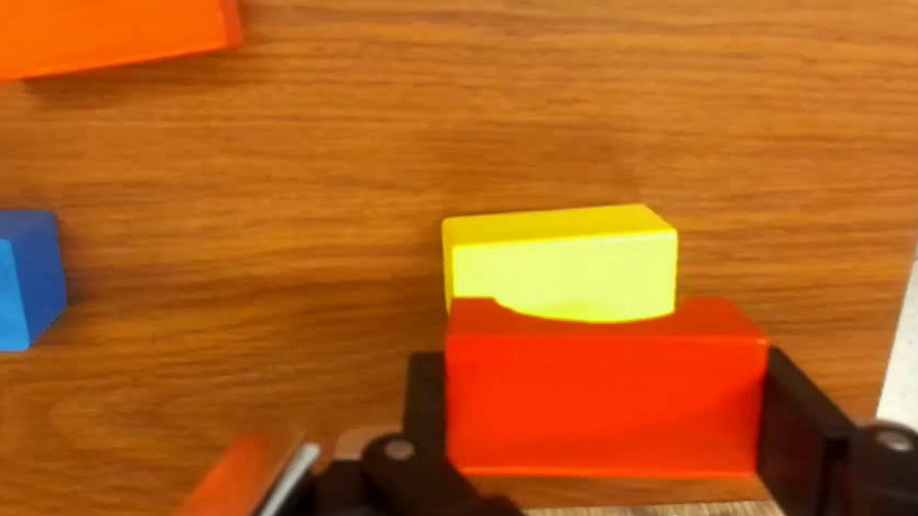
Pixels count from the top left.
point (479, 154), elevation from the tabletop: 0 centimeters
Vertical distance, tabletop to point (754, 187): 0 centimeters
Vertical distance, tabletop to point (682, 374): 9 centimeters
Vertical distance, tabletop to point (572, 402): 9 centimeters
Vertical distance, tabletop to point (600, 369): 9 centimeters
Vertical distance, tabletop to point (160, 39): 3 centimeters
